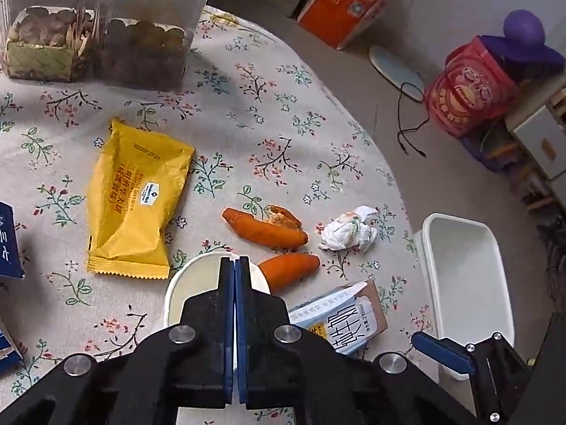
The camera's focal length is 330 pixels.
A gripper closing on the yellow wrapper needs an opening of about 6.7 centimetres.
Depth comparison of the white bin and the yellow wrapper: the farther is the white bin.
